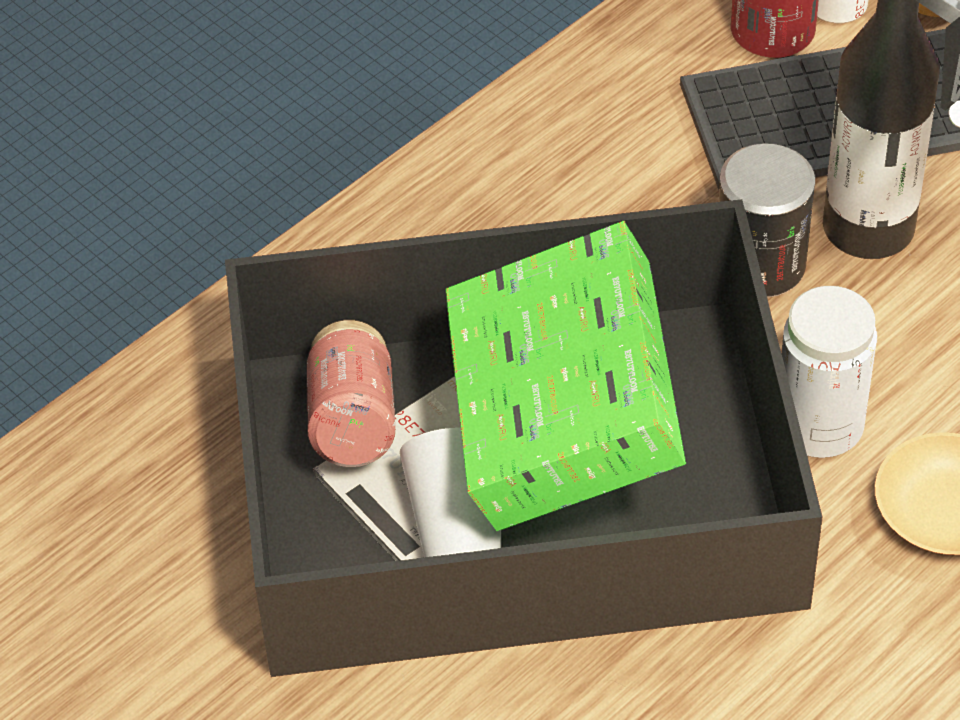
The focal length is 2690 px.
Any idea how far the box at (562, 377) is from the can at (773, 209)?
0.26 m
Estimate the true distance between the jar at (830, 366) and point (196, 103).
1.65 m
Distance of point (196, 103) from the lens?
3.46 m
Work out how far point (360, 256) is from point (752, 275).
0.30 m
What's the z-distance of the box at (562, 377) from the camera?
1.92 m
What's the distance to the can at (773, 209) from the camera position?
2.08 m
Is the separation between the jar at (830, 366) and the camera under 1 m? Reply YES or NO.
NO
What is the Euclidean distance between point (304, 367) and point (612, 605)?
0.35 m
